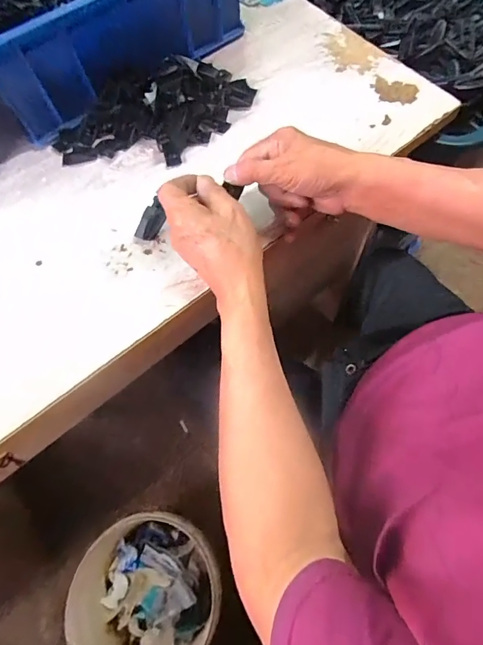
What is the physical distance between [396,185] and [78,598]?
89.5 centimetres

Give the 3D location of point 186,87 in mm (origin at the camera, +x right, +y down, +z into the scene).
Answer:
(-66, -288, 467)

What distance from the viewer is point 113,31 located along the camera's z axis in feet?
1.39

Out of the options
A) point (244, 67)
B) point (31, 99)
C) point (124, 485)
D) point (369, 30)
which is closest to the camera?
point (31, 99)

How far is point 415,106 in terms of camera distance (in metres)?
0.47

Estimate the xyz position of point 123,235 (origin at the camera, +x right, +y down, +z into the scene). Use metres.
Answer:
(-0.125, -0.097, 0.436)

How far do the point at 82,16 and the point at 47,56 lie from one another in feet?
0.18

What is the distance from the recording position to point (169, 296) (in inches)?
16.15

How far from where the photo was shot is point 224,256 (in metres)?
0.34

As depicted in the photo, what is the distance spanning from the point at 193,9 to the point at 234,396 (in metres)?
0.47

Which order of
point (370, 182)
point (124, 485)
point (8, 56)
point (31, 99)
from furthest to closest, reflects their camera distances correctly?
1. point (124, 485)
2. point (31, 99)
3. point (8, 56)
4. point (370, 182)

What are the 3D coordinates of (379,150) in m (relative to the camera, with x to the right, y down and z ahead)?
(0.167, -0.210, 0.460)

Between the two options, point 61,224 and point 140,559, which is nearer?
point 61,224

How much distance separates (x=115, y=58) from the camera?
446 mm

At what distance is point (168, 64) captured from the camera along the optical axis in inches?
18.73

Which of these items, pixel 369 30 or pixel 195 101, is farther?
pixel 369 30

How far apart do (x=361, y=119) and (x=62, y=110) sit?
354 millimetres

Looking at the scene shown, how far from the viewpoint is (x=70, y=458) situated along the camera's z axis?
101.3 centimetres

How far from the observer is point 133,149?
1.564 ft

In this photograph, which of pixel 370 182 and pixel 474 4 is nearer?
pixel 370 182

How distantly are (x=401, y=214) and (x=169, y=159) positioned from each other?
27.0 cm

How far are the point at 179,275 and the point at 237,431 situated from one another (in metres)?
0.17

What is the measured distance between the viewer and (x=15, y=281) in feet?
1.40
